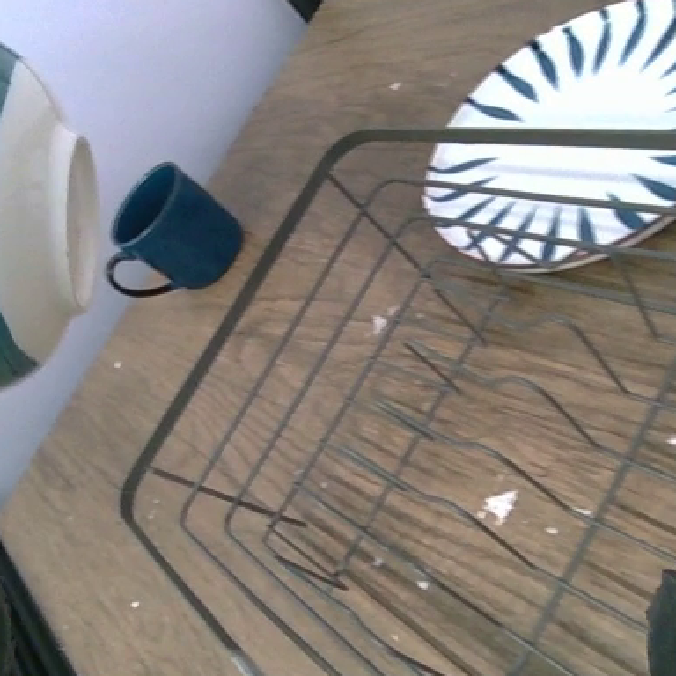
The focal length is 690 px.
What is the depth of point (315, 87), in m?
0.686
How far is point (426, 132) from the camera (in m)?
0.346
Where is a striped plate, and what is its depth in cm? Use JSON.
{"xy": [664, 60], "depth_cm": 40.7}
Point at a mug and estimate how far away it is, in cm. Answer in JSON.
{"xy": [171, 227], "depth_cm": 57.9}
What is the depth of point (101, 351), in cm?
71.5
